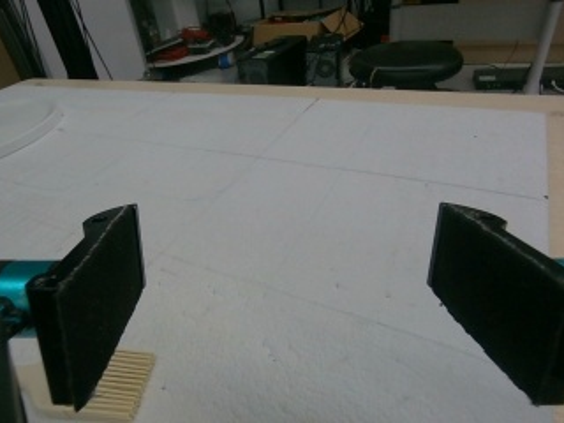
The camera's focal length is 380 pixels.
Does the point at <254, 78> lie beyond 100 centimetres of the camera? yes
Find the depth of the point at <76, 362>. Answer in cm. 6.4 centimetres
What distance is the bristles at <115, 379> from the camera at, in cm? 16.3 centimetres
